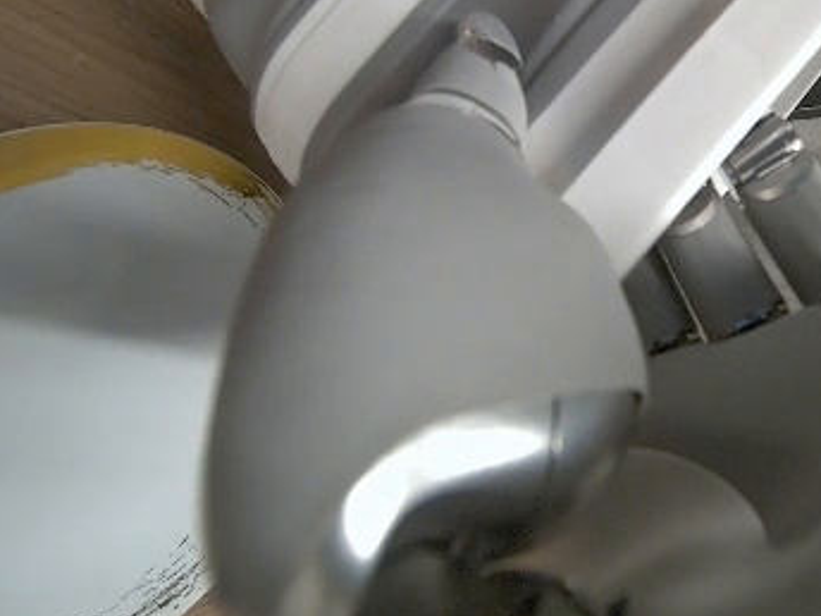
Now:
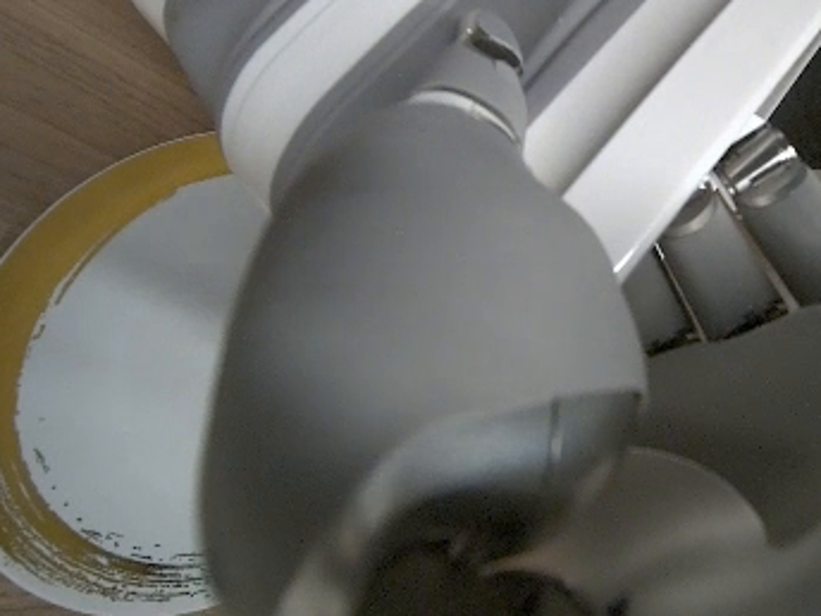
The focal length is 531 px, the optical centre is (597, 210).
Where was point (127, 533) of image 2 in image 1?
out of view
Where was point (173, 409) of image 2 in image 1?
[4, 472]
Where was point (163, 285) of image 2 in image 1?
out of view
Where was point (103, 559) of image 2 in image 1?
out of view
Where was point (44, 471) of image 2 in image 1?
out of view
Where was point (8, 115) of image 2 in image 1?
out of view
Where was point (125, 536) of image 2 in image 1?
out of view
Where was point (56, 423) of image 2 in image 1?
out of view
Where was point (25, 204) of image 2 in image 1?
out of view
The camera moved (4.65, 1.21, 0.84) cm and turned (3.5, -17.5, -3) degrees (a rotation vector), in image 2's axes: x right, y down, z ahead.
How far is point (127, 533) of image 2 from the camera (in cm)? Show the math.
Match in image 1: out of view, so can't triangulate
Estimated depth ≈ 28.3 cm
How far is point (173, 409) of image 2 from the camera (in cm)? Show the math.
Match in image 1: (4, 472)
Lens distortion: small, but non-square pixels can throw off triangulation
Estimated depth ≈ 30.1 cm
